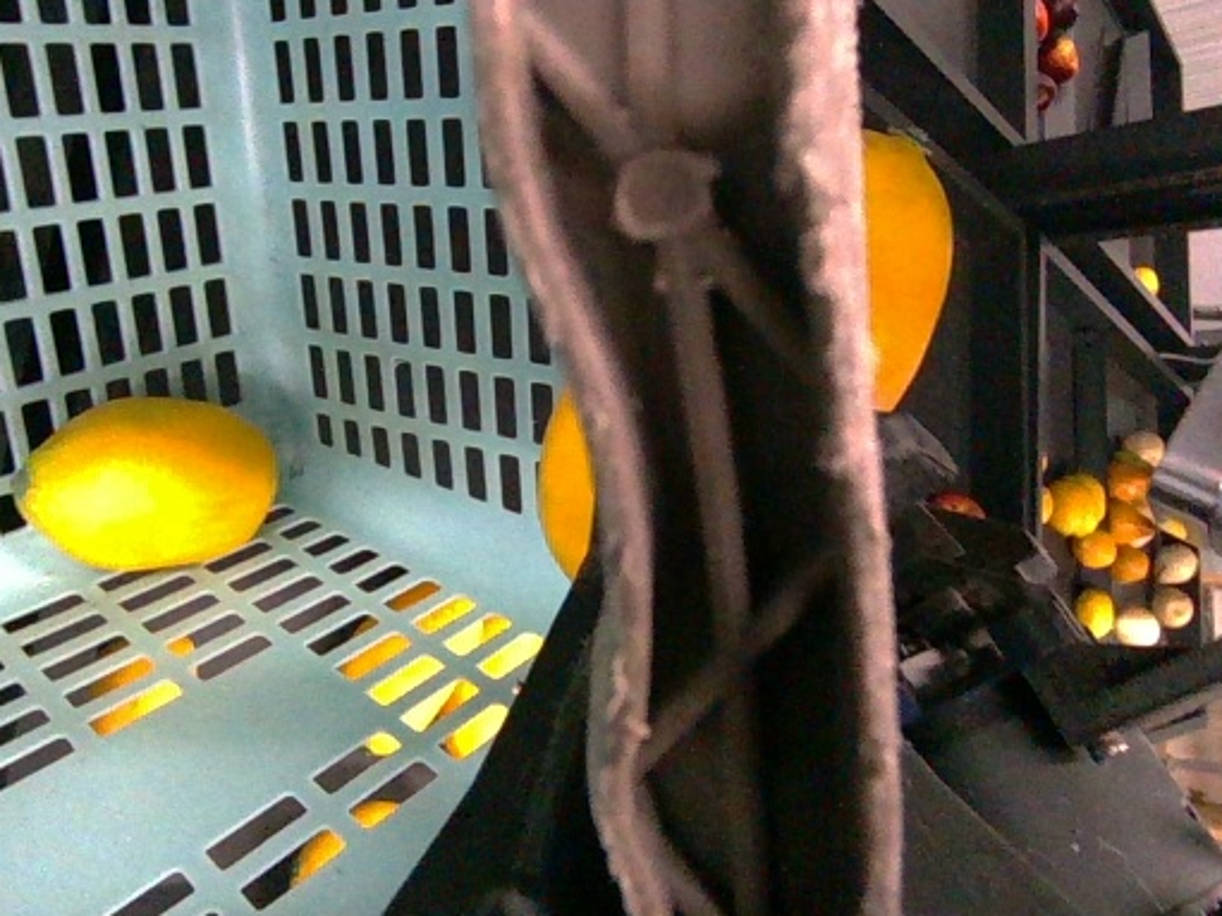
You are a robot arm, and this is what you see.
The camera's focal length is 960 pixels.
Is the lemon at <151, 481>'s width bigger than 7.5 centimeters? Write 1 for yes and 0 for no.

0

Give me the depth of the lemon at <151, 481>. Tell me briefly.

Close to 28.3 centimeters.

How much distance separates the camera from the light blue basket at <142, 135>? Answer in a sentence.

It's about 30.3 centimeters away.

